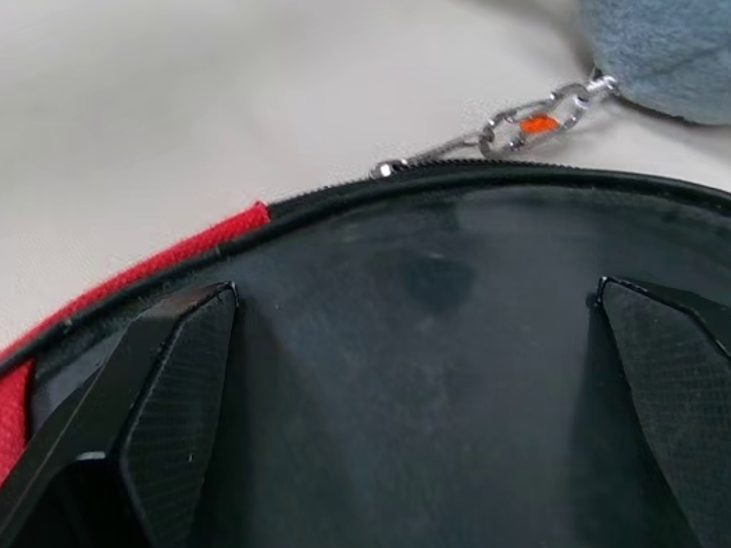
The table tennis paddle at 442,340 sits 0.101 meters from the camera.
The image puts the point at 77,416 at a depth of 0.062 meters.
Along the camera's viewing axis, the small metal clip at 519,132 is 0.135 meters out.
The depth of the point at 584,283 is 0.107 meters.
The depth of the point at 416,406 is 0.094 meters.
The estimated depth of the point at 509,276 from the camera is 0.107 meters.
